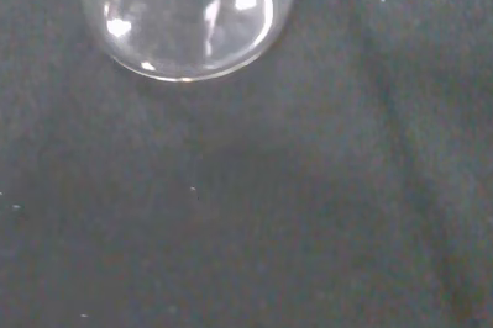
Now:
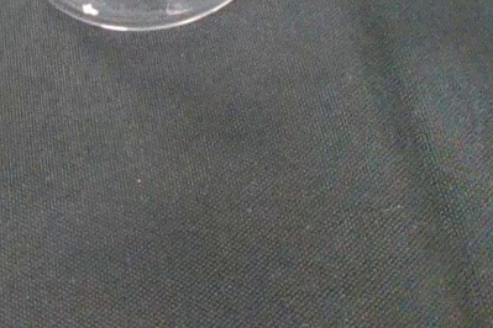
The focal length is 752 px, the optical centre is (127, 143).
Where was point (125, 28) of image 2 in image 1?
[175, 80]
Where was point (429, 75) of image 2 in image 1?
[417, 108]
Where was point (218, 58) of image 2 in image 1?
[251, 96]
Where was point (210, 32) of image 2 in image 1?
[245, 77]
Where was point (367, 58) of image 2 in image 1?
[369, 95]
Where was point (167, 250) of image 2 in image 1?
[216, 243]
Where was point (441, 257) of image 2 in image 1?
[427, 245]
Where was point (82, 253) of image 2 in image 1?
[150, 245]
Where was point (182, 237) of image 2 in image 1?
[227, 232]
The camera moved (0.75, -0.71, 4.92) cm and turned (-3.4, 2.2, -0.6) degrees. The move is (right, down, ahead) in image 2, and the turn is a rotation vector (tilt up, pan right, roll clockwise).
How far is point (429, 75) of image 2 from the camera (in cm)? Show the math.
Match in image 1: (417, 108)
Lens distortion: small
With the camera's turn undone = (417, 108) rotated by (3.4, -2.2, 0.6) degrees = (386, 67)
Shift in x = 386 - 429 = -43 px
Pixels from centre = 386 - 127 = 259 px
Depth = (focal length * move right - pixels from centre * move ahead) / shift = (752 * 0.75 - 259 * 4.92) / (-43) = (564 - 1274.28) / (-43) = -710.28 / (-43) = 16.5 cm
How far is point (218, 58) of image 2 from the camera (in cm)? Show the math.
Match in image 1: (251, 96)
Lens distortion: small
With the camera's turn undone = (251, 96) rotated by (3.4, -2.2, 0.6) degrees = (223, 53)
Shift in x = 223 - 218 = 5 px, too small to triangulate
Depth ~ 17.1 cm
